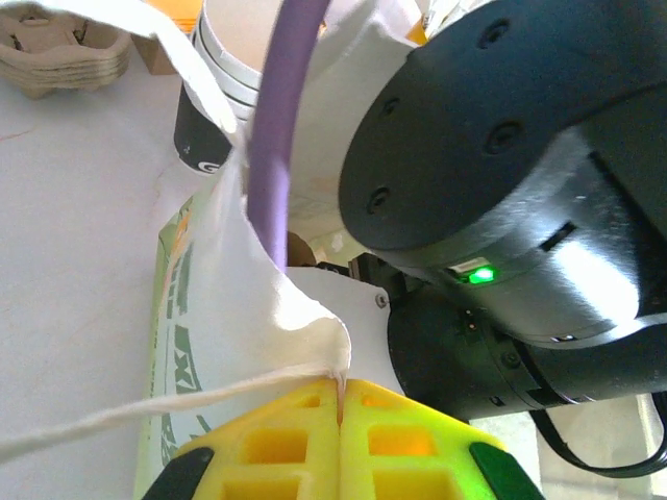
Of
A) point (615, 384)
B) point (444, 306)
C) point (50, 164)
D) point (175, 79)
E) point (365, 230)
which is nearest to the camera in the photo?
point (365, 230)

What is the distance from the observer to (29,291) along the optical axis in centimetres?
29.4

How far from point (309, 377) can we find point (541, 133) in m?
0.066

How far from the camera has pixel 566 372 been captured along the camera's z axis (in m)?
0.122

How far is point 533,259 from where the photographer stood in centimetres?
7.3

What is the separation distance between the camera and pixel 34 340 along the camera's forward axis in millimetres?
286

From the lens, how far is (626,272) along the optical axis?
0.265 ft

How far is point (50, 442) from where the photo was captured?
0.890 feet

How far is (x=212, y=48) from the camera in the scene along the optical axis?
0.266 meters

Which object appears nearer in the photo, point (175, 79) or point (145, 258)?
point (145, 258)

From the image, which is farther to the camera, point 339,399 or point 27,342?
point 27,342

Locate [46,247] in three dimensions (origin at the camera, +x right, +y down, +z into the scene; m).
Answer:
(-0.219, -0.002, 0.309)

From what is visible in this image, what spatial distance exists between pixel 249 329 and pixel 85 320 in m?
0.271

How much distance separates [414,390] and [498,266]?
0.098 metres

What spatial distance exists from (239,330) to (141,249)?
0.933 feet

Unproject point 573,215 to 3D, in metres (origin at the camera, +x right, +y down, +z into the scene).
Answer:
(0.040, -0.006, 0.068)

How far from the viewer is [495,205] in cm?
6.3

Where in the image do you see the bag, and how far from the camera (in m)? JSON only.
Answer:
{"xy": [261, 313], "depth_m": 0.091}
